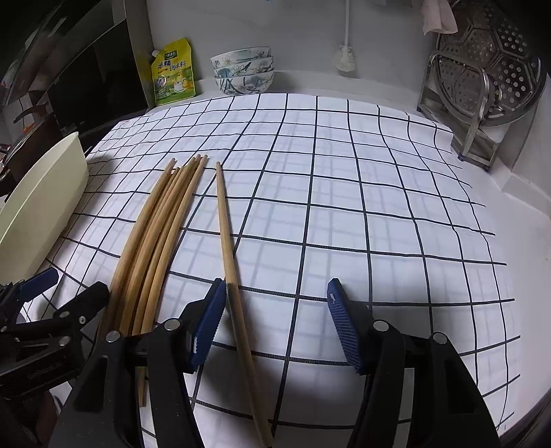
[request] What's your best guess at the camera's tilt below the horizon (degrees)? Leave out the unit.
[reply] 51
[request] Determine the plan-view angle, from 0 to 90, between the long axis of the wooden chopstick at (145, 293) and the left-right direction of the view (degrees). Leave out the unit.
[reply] 67
